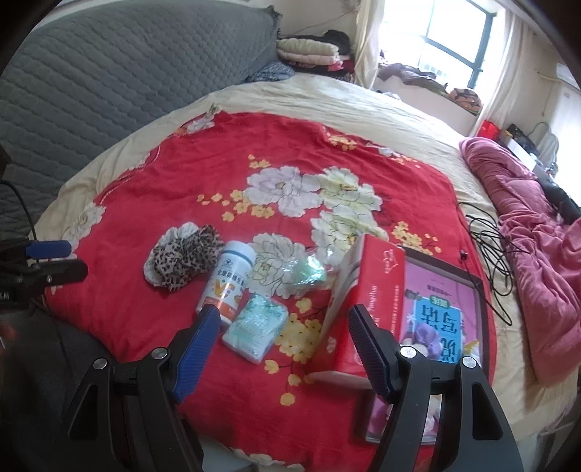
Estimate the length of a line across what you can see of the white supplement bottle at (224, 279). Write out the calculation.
Physical span ~ 4.7 cm
Opposite edges: (211, 273), (244, 288)
Span in the image = sqrt((244 - 211)**2 + (288 - 273)**2) = 36 px
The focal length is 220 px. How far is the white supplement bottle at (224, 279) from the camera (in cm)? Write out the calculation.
Depth = focal length * physical span / span in the image = 220 * 4.7 / 36 = 28.7 cm
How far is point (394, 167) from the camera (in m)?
0.550
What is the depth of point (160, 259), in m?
0.260
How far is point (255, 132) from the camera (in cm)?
57.5
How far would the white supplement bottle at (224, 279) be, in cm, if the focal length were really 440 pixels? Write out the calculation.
Depth = focal length * physical span / span in the image = 440 * 4.7 / 36 = 57.4 cm
